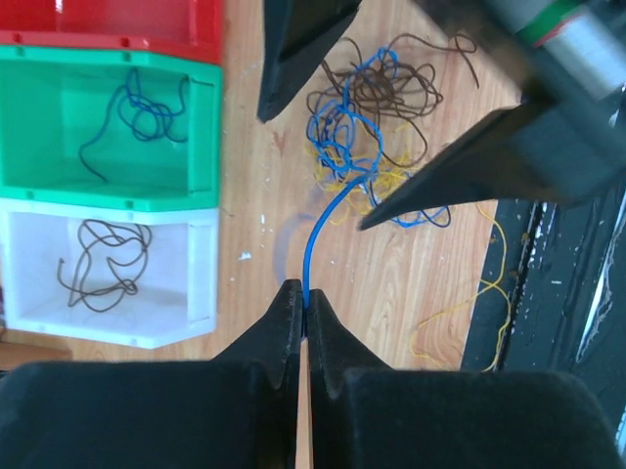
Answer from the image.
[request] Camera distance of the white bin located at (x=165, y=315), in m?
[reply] Maybe 0.408 m.
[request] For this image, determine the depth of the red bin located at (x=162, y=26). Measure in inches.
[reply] It's 15.0 in away.
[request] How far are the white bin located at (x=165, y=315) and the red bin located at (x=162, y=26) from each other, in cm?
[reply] Straight line: 26.8 cm.
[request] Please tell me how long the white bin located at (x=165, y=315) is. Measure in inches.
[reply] around 7.3 in
